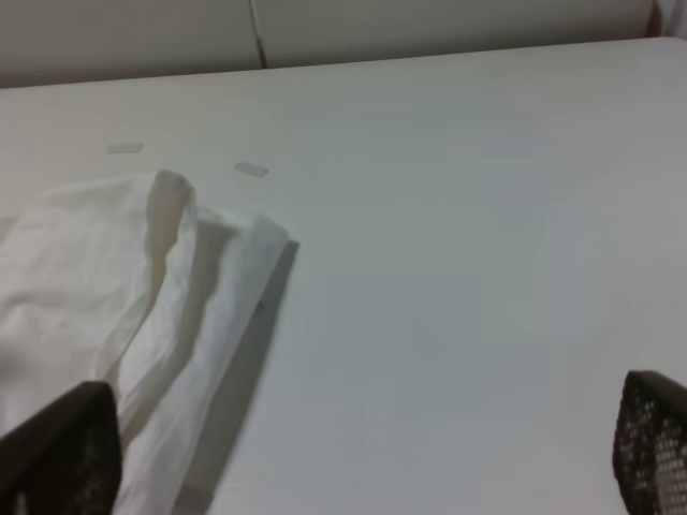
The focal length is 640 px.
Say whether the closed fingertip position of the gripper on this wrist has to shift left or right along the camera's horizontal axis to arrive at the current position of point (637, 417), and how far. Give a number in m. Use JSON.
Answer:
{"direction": "right", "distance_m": 0.047}

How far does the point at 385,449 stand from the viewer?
1.176ft

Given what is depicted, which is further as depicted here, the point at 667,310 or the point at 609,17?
the point at 609,17

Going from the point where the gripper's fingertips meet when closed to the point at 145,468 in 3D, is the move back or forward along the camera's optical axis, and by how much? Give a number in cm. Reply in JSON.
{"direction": "forward", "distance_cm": 19.1}

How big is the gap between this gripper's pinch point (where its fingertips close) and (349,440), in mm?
254

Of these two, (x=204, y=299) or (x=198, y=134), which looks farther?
(x=198, y=134)

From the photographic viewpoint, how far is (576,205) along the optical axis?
471mm

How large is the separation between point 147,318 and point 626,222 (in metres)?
0.33

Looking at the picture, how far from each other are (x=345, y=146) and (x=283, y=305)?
17.3cm

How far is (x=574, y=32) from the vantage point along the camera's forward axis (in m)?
0.65

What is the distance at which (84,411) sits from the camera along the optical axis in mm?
103

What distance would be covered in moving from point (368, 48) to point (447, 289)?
32.7 cm

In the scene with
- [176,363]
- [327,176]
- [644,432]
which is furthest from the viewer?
[327,176]

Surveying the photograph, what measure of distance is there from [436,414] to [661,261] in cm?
18.8

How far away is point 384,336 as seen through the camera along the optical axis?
16.12 inches

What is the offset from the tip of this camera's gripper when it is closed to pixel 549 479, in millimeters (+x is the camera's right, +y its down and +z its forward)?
(103, 82, 220)

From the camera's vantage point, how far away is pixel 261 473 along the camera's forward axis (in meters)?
0.35

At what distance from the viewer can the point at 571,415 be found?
0.36m

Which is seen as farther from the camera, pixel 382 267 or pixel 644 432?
pixel 382 267

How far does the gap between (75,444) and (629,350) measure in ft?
1.17

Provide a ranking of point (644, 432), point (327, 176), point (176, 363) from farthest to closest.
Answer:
1. point (327, 176)
2. point (176, 363)
3. point (644, 432)

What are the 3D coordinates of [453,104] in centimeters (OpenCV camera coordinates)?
(9.8, -13.8, 56.8)

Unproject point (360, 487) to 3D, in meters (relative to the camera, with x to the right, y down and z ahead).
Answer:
(0.010, 0.120, 0.346)

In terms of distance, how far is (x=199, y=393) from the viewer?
0.34m

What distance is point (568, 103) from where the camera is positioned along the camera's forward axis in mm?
553

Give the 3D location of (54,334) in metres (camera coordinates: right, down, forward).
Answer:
(-0.175, 0.044, 0.399)

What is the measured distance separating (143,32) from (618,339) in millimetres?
515
